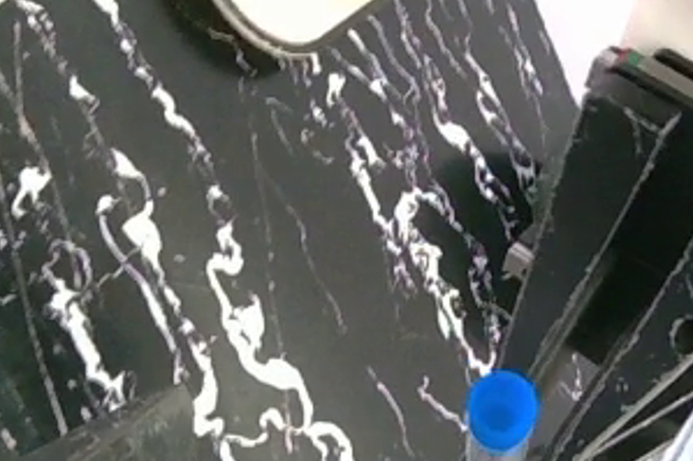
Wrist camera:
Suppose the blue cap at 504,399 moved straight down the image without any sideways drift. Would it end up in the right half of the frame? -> Yes.
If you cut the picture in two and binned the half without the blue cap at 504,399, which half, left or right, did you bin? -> Left.
